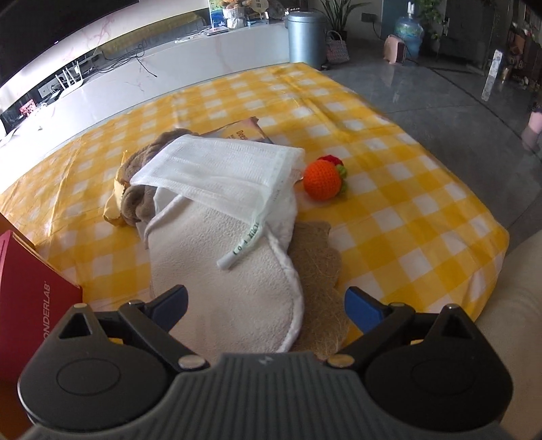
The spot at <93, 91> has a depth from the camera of 43.2 inches.
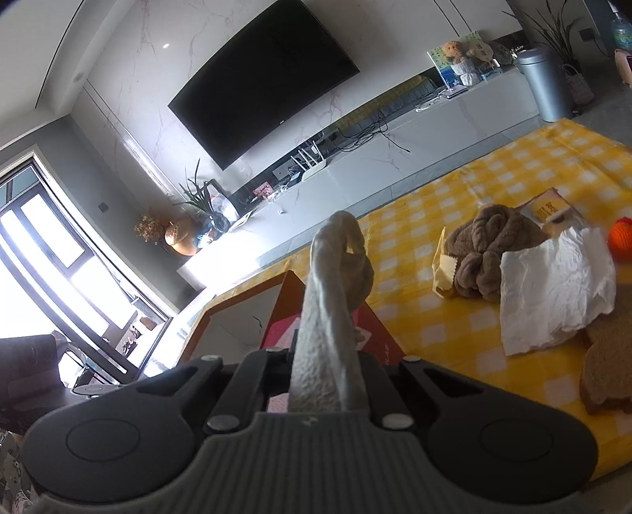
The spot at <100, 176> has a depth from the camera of 86.3 inches.
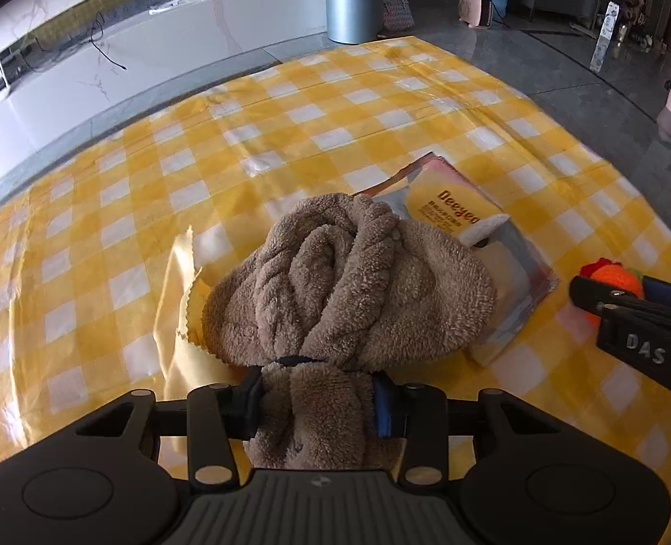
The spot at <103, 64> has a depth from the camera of 37.3 inches.
